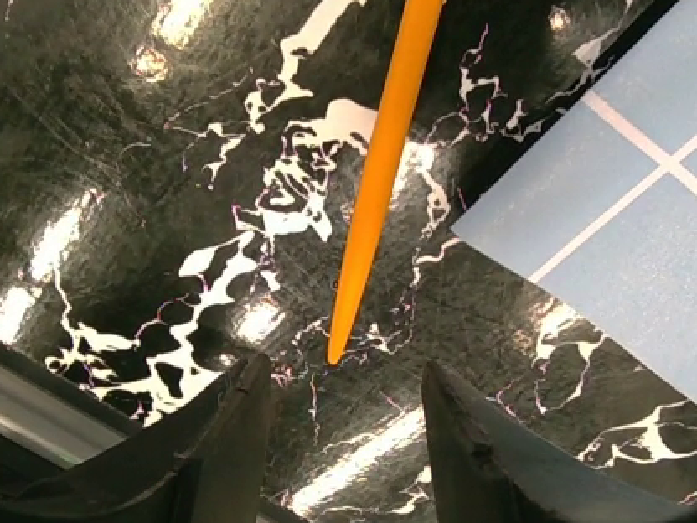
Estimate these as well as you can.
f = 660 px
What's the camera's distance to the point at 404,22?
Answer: 143 mm
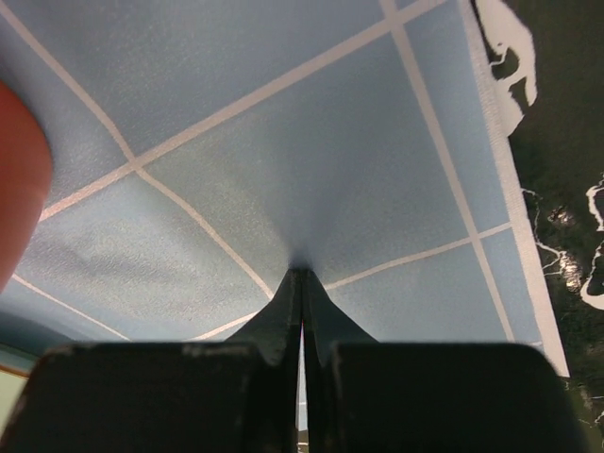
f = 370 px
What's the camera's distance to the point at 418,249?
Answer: 137 mm
